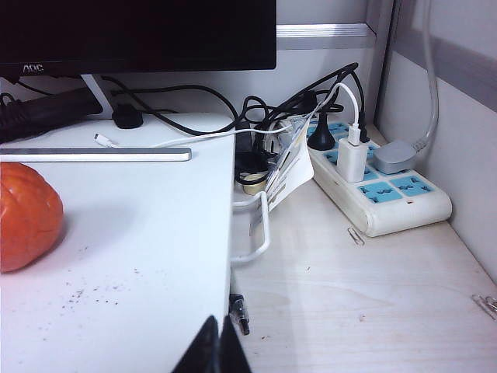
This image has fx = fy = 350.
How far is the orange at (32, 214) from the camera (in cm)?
24.7
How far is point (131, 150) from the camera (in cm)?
40.5
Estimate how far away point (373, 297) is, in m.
0.300
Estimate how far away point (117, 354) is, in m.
0.195
